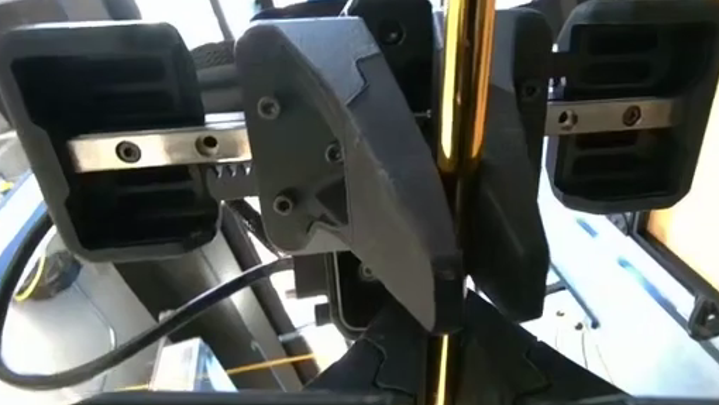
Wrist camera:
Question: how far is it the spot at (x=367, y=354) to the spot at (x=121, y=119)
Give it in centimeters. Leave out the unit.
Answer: 8.9

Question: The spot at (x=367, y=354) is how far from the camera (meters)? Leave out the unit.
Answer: 0.067

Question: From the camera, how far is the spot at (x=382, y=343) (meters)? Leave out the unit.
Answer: 0.071

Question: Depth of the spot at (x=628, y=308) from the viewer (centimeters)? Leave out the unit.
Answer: 240.8

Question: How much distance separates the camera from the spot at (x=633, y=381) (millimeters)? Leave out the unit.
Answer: 2539

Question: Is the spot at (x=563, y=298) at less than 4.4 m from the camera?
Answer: Yes.

